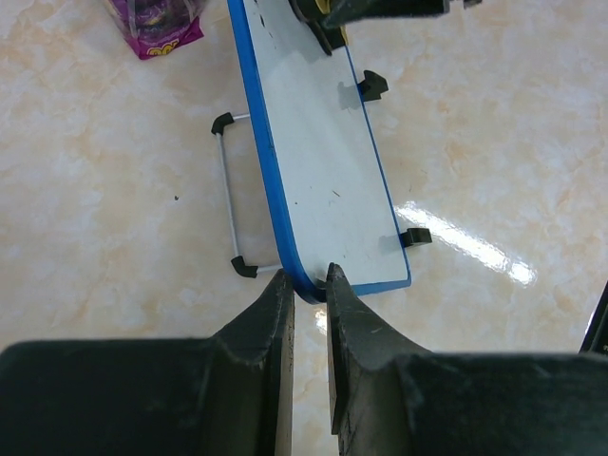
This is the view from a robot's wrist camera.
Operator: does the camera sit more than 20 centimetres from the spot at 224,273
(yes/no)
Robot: yes
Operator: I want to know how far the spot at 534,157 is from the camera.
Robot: 36.0 centimetres
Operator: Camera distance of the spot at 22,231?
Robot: 33.2 centimetres
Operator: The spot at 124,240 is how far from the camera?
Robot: 33.3 centimetres
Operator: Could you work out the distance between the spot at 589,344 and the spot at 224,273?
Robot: 32.6 centimetres
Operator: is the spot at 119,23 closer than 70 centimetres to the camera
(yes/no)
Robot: yes
